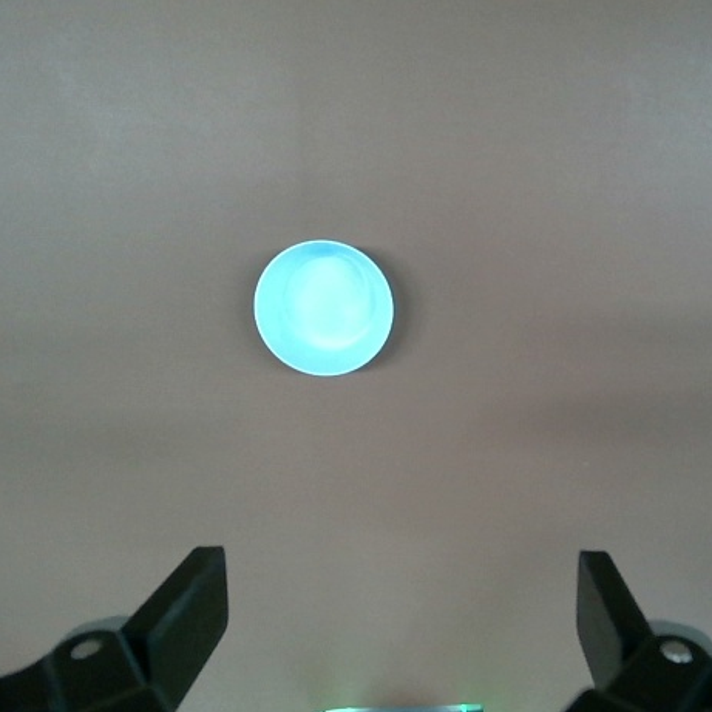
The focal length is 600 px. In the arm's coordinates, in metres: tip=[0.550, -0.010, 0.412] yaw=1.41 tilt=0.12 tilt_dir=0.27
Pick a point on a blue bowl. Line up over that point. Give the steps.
Blue bowl: at (325, 312)
Where the gripper would land: (410, 314)
Offset right in the image ≈ -0.080 m
Offset up in the image ≈ 0.004 m
Image right, in the arm's axes = (cos(yaw), sin(yaw)) = (cos(1.41), sin(1.41)) = (0.160, 0.987)
Image up, in the arm's axes = (-sin(yaw), cos(yaw)) = (-0.987, 0.160)
Move = offset right * image right + offset up * image up = -0.080 * (0.160, 0.987) + 0.004 * (-0.987, 0.160) = (-0.017, -0.078) m
Target = tip + move = (0.550, -0.010) + (-0.017, -0.078) = (0.533, -0.088) m
Distance to move = sqrt((-0.017)^2 + (-0.078)^2) = 0.080 m
Lined up already (within 0.02 m)? 0.080 >= 0.02, so no
